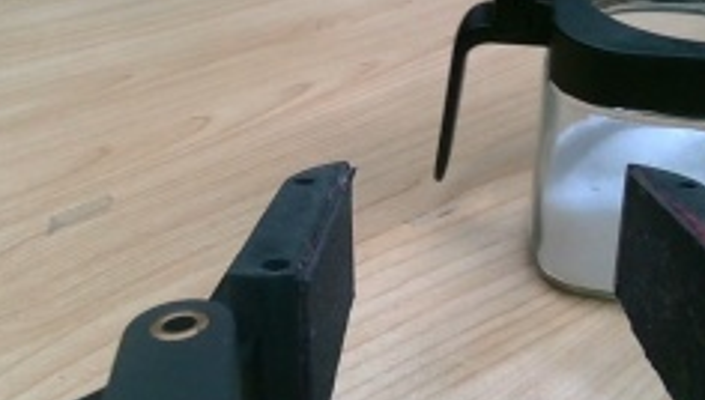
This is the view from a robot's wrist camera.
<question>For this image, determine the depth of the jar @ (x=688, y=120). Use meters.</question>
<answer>0.14 meters, roughly.</answer>
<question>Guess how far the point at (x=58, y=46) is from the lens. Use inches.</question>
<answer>About 14 inches from the camera.</answer>
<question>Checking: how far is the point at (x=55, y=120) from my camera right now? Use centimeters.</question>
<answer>Somewhere near 30 centimeters.</answer>
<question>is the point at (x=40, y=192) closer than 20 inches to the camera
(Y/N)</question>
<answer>Y</answer>
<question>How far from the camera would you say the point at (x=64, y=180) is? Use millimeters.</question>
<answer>Approximately 259 millimeters.</answer>
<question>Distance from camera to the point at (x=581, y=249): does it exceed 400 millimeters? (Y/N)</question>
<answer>N</answer>
